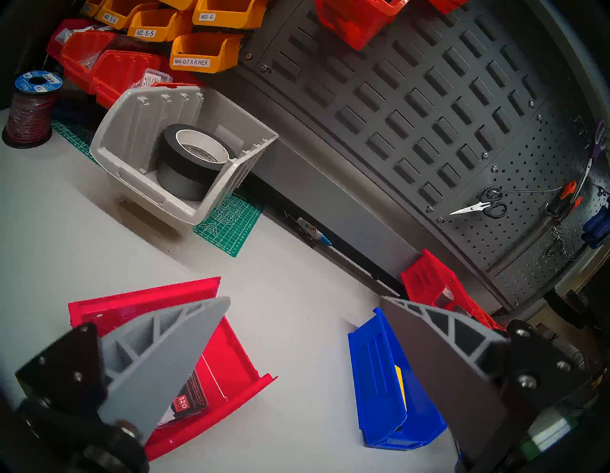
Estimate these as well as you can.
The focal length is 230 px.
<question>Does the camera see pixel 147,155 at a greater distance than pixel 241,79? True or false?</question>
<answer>false</answer>
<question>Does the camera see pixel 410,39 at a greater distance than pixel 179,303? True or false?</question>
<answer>true</answer>
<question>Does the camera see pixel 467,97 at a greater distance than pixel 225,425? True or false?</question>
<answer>true</answer>
